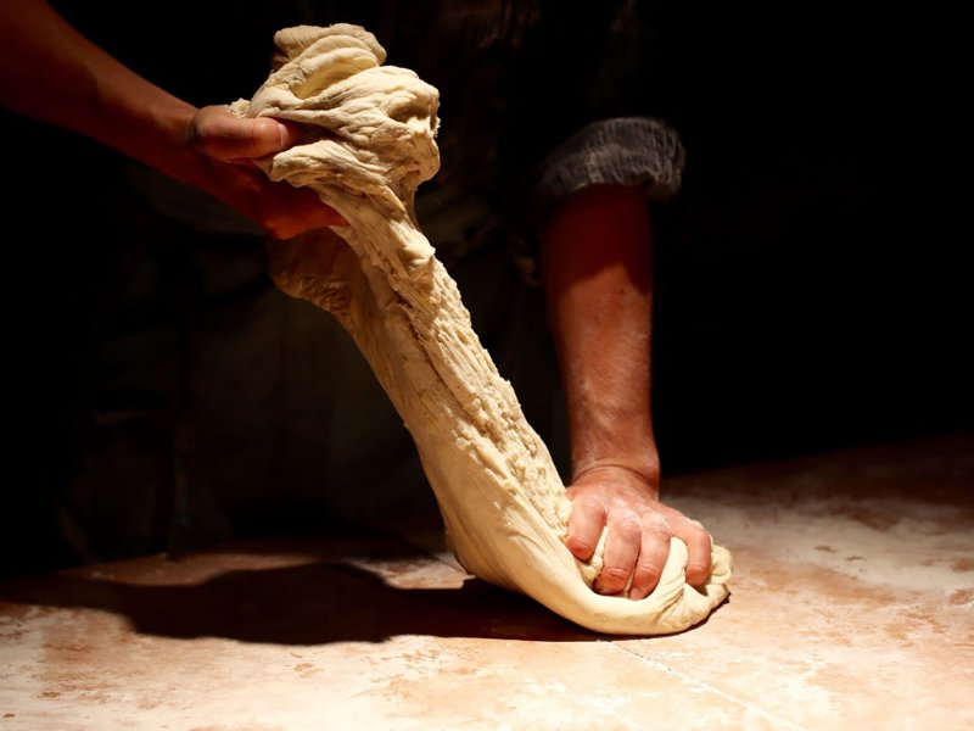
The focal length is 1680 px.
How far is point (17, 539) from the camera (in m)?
1.537
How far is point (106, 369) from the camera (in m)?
1.549
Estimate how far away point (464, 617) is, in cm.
126.5
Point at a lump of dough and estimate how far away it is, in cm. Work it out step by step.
Position in the image: (434, 331)
Edges: (278, 34), (594, 629)
Apparent size = sqrt((594 - 278)^2 + (629 - 34)^2) = 674 px
True size: about 49.0 cm
Depth = focal length * true size / apparent size = 1680 * 49.0 / 674 = 122.1 cm
